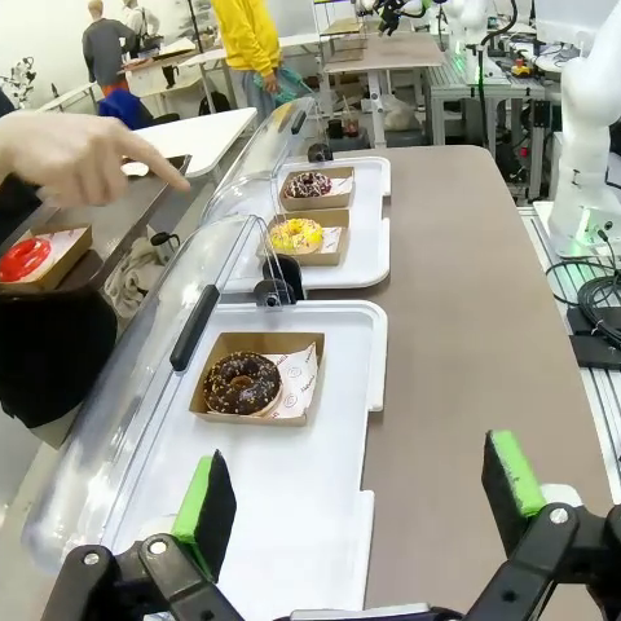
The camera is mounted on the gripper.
Q1. Which way, up or down in the image, would the choc-nut donut seen at (309, 184) have to slide to end up at the cardboard tray seen at (229, 343)?
Options: up | down
A1. down

Q2. Compared with 5 cm, is the chocolate donut seen at (241, 384) narrower?
Options: Yes | No
A2. No

Q3. Would getting the choc-nut donut seen at (309, 184) to the chocolate donut seen at (241, 384) involve moving it closer to the camera or farther from the camera?
Options: closer | farther
A3. closer

Q4. with the chocolate donut seen at (241, 384) as reference, is the choc-nut donut seen at (309, 184) up or down in the image
Options: down | up
A4. up

Q5. hey, quick one: if someone slid the choc-nut donut seen at (309, 184) over to the cardboard tray seen at (229, 343), would it be getting closer to the camera or farther from it?
Options: closer | farther
A5. closer

